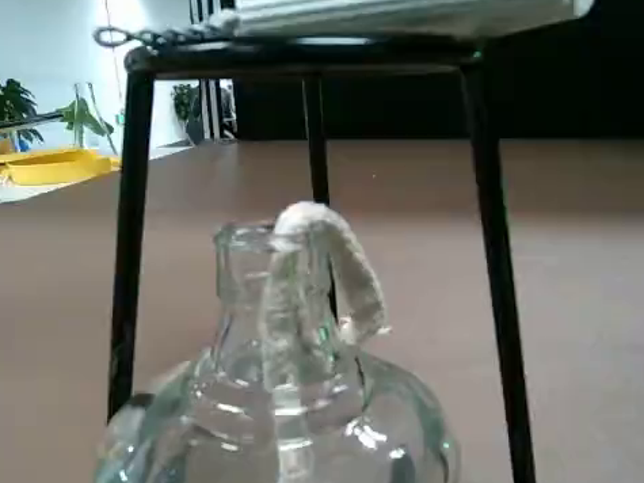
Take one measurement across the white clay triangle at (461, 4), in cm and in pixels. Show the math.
Physical span ≈ 6.4 cm
Opposite edges: (236, 4), (593, 4)
Apparent span = 593 - 236 = 357 px
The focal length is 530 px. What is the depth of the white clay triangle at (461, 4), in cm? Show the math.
Depth = focal length * physical span / apparent span = 530 * 6.4 / 357 = 9.5 cm
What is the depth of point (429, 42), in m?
0.09
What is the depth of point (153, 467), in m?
0.11
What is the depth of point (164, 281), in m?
0.36
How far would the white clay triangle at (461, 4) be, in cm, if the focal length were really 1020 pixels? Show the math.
Depth = focal length * physical span / apparent span = 1020 * 6.4 / 357 = 18.3 cm
